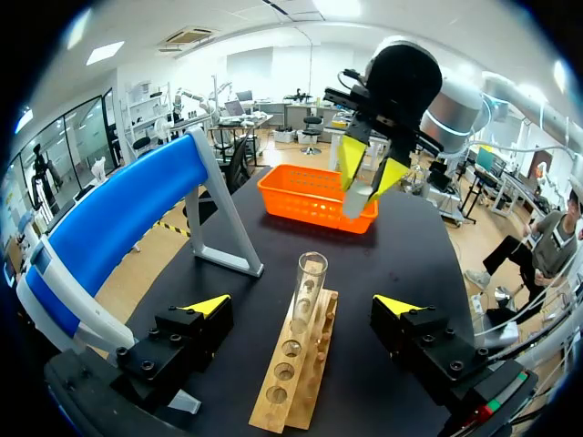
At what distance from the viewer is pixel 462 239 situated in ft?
5.123

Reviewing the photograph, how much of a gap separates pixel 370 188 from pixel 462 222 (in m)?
2.582

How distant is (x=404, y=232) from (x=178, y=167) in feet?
1.714

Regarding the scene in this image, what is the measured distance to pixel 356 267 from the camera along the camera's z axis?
385 millimetres

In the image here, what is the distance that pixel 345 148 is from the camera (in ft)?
0.438

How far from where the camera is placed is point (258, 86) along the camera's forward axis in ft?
14.531

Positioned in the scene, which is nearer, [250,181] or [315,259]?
[315,259]

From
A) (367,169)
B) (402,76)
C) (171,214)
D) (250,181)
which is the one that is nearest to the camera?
(402,76)

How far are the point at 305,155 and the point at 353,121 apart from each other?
3036mm

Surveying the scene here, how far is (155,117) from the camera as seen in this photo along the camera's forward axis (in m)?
2.852

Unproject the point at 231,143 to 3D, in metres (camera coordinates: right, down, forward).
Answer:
(-0.981, -1.215, 2.471)

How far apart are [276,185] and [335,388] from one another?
515 mm

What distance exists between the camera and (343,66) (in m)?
3.417

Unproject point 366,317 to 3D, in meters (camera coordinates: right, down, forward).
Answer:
(0.117, 0.157, 0.299)

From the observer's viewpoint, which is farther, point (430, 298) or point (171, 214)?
point (171, 214)

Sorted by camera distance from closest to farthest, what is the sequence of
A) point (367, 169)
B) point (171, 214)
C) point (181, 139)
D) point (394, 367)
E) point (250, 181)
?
point (181, 139)
point (394, 367)
point (250, 181)
point (171, 214)
point (367, 169)

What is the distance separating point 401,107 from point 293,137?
3702 mm

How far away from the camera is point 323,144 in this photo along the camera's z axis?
3544mm

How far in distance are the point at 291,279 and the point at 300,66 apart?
5.463 meters

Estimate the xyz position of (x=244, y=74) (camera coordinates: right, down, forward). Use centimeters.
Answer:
(-166.0, -460.2, 424.9)

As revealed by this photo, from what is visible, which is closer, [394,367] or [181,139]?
[181,139]

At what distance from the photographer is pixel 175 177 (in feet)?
0.599

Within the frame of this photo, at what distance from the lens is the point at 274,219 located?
1.619 feet
